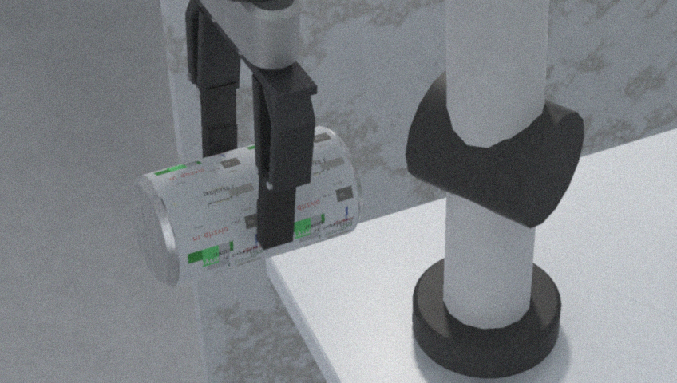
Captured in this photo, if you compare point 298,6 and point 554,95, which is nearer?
point 298,6

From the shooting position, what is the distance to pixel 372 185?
1.74 m

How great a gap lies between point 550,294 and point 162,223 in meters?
0.52

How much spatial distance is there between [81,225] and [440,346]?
151.0cm

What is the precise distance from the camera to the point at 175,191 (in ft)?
2.98

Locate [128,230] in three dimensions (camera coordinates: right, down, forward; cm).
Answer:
(-34.8, 6.4, 271.4)

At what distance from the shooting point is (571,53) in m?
1.73

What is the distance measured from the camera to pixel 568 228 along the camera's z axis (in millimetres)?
1443

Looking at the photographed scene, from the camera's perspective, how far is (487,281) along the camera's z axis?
1271 mm

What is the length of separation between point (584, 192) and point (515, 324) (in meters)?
0.21

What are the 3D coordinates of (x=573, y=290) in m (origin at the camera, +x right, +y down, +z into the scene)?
(0.199, 0.084, 1.386)

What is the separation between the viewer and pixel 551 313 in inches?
51.86

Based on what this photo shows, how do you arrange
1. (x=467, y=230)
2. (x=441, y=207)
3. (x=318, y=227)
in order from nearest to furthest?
(x=318, y=227) → (x=467, y=230) → (x=441, y=207)

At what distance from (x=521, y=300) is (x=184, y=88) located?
1.416 ft

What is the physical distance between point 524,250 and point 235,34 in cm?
47.3

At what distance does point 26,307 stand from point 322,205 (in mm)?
1728

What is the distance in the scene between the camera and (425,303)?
132.9 cm

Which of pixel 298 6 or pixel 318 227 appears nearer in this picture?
pixel 298 6

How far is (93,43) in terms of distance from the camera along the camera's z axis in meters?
3.11

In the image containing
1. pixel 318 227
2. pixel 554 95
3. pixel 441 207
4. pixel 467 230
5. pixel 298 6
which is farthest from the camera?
pixel 554 95

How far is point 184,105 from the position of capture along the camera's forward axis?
1.57 metres

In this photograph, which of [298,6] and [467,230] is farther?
[467,230]

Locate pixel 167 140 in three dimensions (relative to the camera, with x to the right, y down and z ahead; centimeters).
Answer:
(-30.2, -8.9, 288.6)
